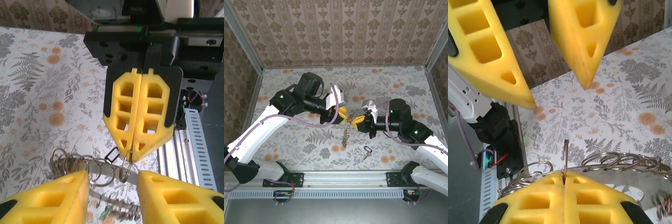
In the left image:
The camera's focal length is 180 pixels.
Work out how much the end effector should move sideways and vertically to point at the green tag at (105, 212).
Left: 0.015 m / down: 0.273 m.
